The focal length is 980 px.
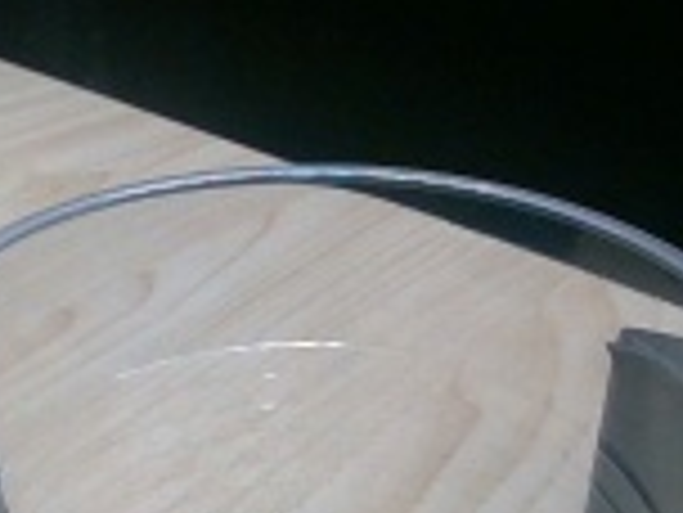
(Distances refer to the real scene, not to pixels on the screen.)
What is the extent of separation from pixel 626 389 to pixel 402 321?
0.037m

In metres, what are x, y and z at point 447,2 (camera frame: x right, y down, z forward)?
(0.088, -0.221, 0.908)

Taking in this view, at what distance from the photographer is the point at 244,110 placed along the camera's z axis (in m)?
1.145

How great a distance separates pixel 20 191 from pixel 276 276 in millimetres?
233

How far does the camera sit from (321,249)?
0.126m

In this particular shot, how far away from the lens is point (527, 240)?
0.352 feet

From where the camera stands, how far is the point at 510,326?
115mm

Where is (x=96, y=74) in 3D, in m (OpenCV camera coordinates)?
(-0.337, -0.248, 1.336)

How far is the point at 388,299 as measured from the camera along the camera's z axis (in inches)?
5.05

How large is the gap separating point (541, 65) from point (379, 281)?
0.749 m

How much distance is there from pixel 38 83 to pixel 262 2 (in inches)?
26.95

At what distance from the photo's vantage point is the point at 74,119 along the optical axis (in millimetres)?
404

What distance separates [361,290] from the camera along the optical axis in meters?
0.129

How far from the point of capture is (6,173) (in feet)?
1.136

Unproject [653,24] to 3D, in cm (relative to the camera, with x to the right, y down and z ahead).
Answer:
(22.2, -16.5, 76.8)

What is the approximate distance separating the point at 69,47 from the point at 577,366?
4.366 ft

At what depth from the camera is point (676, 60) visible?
29.84 inches
